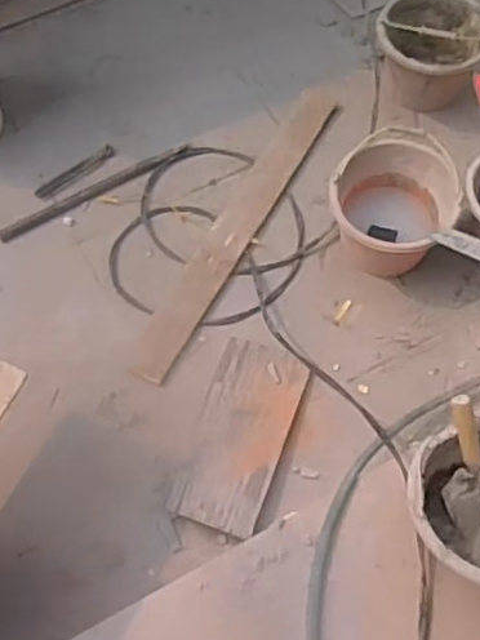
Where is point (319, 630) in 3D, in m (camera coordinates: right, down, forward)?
(0.127, 0.501, 1.257)

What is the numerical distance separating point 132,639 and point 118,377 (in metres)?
0.508

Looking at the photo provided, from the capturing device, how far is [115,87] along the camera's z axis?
187.4 centimetres

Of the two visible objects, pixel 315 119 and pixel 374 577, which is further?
pixel 315 119

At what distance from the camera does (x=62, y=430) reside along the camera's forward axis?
150.5 centimetres

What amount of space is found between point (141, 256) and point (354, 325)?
496 millimetres

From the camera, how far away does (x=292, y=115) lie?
1.845 metres

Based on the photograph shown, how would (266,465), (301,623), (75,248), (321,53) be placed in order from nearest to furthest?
1. (301,623)
2. (266,465)
3. (75,248)
4. (321,53)

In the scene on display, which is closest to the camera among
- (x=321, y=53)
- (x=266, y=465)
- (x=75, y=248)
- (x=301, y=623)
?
(x=301, y=623)

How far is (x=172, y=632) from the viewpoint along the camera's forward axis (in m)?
1.247

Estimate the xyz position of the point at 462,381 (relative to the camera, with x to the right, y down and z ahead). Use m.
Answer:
(0.448, 0.121, 1.547)

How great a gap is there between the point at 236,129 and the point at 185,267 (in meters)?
0.412

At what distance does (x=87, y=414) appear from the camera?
1.514 m

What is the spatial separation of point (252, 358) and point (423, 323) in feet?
1.229

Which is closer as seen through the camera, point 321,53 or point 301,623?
point 301,623

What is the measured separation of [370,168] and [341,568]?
820 millimetres

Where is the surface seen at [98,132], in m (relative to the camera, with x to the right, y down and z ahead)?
(-0.350, -0.465, 1.815)

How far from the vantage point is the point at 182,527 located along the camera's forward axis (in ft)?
4.641

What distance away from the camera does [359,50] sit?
1929 mm

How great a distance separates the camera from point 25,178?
5.784ft

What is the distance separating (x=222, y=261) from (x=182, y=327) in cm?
18.3

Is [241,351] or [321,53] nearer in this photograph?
[241,351]

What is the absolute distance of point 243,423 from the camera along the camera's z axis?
4.850 feet
